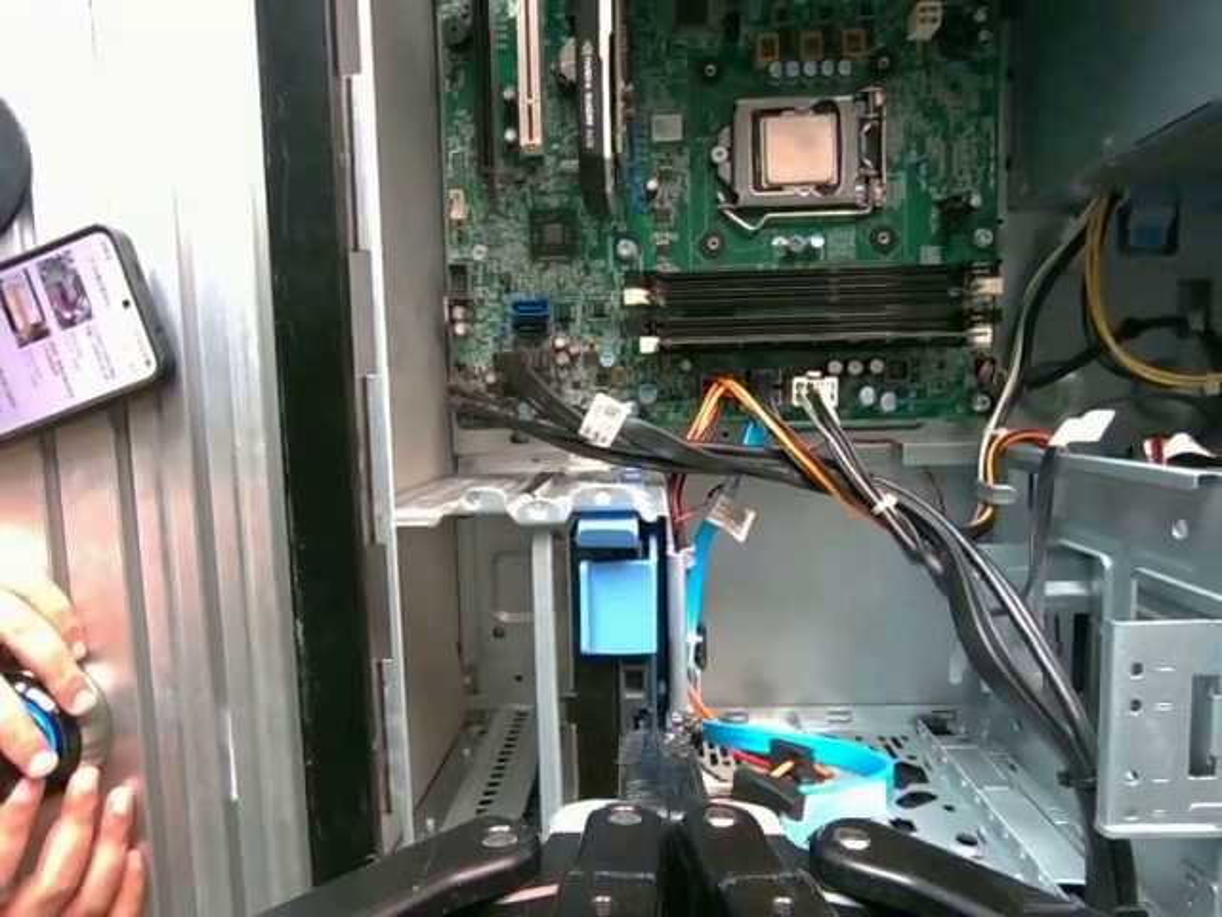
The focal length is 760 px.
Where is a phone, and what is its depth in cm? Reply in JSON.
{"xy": [77, 325], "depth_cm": 35.7}
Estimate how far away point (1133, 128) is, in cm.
24.8
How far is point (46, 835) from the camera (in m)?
0.363
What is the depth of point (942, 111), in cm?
32.6
